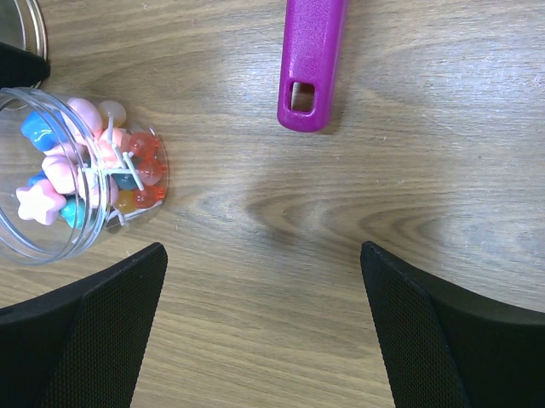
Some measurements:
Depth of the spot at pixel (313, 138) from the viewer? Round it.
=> 16 centimeters
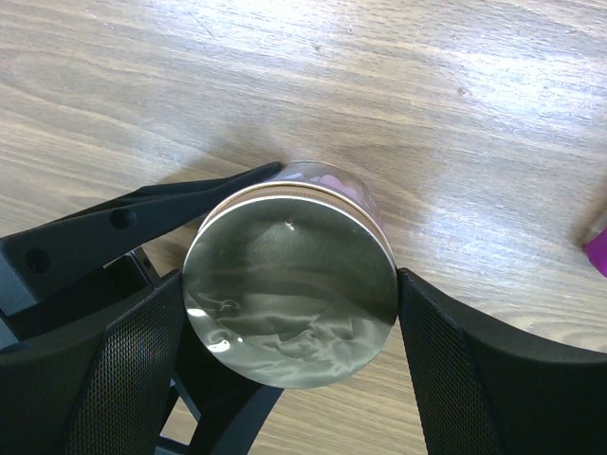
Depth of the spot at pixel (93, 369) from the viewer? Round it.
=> 8 centimeters
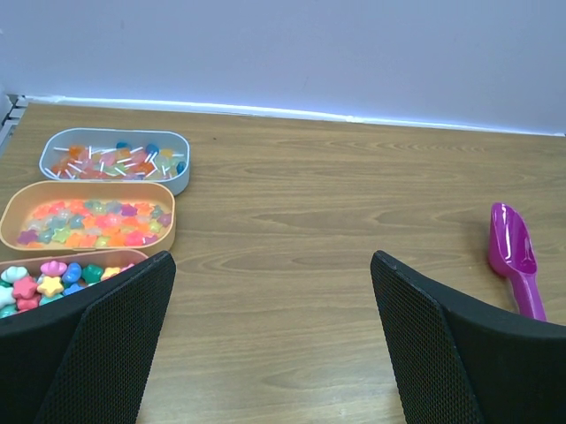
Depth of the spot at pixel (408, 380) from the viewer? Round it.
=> 11 centimeters
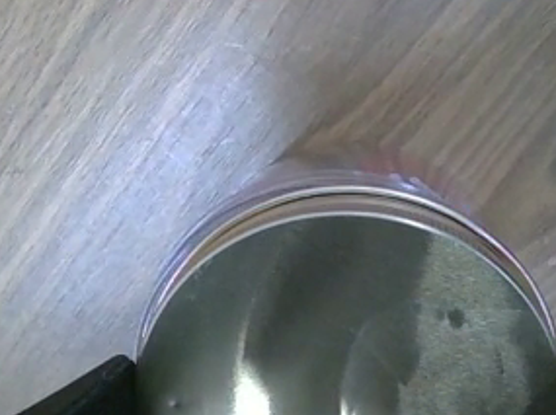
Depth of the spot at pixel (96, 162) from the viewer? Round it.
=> 22 centimeters
